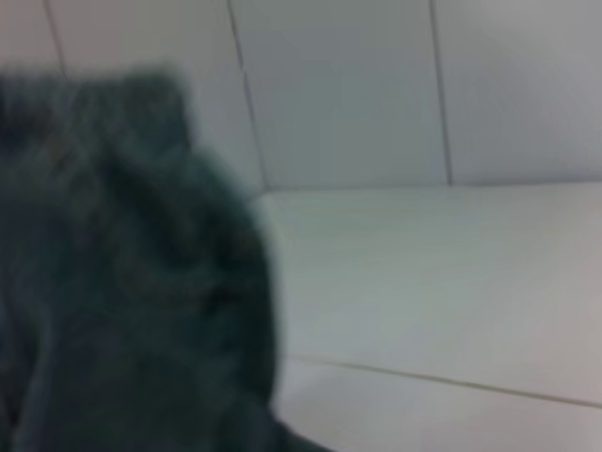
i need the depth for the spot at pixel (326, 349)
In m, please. 0.480
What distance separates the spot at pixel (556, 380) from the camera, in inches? 15.1
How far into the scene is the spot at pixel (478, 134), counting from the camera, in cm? 95.2
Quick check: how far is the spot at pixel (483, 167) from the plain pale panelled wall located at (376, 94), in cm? 22.6
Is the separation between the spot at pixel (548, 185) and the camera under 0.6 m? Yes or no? No
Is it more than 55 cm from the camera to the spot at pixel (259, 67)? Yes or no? Yes
